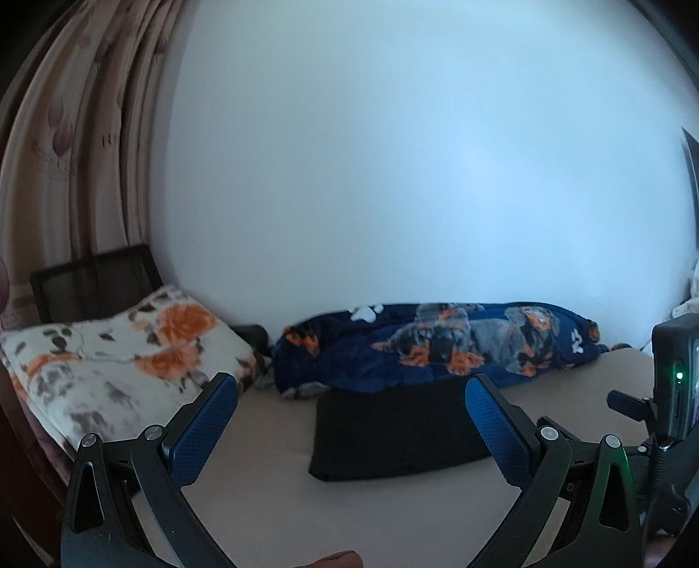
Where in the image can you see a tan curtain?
(66,131)

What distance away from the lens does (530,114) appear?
465mm

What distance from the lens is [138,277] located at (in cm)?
53.5

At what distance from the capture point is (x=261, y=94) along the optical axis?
0.542m

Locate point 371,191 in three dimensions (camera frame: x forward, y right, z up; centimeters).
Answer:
(59.9, 4.6, 23.4)

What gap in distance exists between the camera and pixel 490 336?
52.0 cm

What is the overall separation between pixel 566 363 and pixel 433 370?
0.319 m

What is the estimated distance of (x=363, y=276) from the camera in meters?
0.660

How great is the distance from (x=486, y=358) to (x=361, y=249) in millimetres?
381

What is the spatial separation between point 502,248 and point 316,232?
462 mm

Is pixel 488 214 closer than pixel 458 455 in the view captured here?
No

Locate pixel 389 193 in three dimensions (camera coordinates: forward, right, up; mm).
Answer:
(596, 88, 229)

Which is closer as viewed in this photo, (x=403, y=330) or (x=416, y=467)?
(x=416, y=467)

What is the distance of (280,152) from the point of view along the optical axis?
0.588 meters

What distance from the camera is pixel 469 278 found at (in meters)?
0.615

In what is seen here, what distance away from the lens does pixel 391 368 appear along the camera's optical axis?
1.793 ft

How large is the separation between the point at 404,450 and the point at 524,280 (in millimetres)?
502
